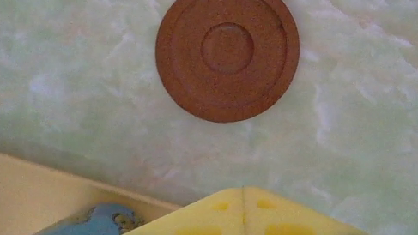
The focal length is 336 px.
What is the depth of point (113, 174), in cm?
26.4
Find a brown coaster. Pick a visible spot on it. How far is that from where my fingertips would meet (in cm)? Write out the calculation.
Where the fingertips would meet: at (242, 203), depth ≈ 9.3 cm
Brown coaster: at (227, 49), depth ≈ 25.4 cm
Ahead = object depth - fingertip depth = 25.4 - 9.3 = 16.1 cm
Right of the fingertips ≈ -0.8 cm
Down from the fingertips ≈ -5.4 cm
Total distance = √(ahead² + right² + down²) = √(16.1² + (-0.8)² + (-5.4)²) = 17.0 cm
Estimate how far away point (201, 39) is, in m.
0.256
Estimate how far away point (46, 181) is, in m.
0.266
